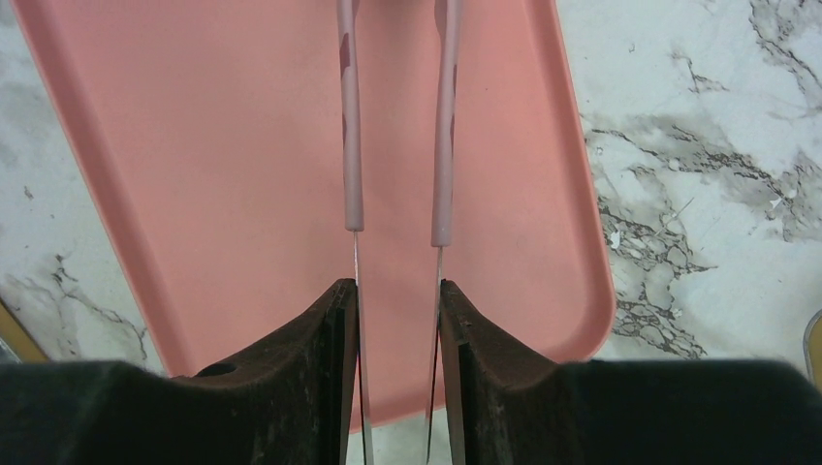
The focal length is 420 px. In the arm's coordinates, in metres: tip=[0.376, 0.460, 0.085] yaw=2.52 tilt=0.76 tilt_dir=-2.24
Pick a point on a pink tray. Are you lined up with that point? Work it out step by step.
Pink tray: pixel (192, 82)
Where the gripper would land, going straight down: (397, 259)
Error right in the image: about -0.093 m
Error up in the image: about 0.083 m
Image right, in the arm's axes = (cos(yaw), sin(yaw)) = (cos(2.52), sin(2.52)) = (-0.813, 0.582)
Image up, in the arm's axes = (-sin(yaw), cos(yaw)) = (-0.582, -0.813)
Move = error right * image right + error up * image up = -0.093 * (-0.813, 0.582) + 0.083 * (-0.582, -0.813) = (0.027, -0.122) m
New position = tip + move = (0.376, 0.460) + (0.027, -0.122) = (0.403, 0.338) m
Distance to move = sqrt(0.027^2 + (-0.122)^2) = 0.125 m
Lined up (within 0.02 m)? 0.125 >= 0.02, so no
